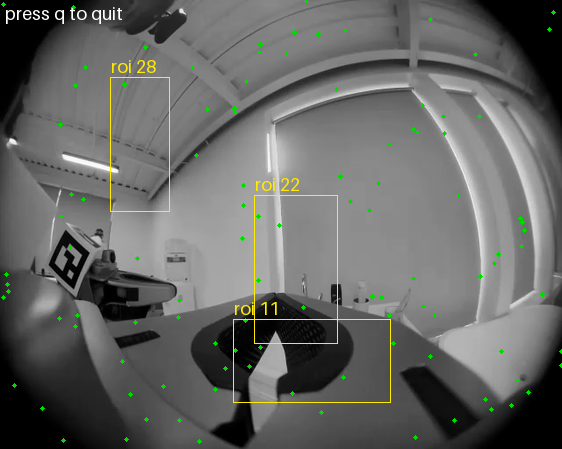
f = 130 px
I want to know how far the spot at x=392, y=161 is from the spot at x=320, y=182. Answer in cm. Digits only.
54
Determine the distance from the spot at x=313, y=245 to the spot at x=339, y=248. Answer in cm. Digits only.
17
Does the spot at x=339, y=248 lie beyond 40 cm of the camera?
yes
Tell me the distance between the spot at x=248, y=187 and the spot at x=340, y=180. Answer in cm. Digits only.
68
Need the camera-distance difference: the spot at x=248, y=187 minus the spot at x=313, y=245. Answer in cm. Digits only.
14
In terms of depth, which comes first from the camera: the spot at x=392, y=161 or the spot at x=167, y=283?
spot at x=167, y=283
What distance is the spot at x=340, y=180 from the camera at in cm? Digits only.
84
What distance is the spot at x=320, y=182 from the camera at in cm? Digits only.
90
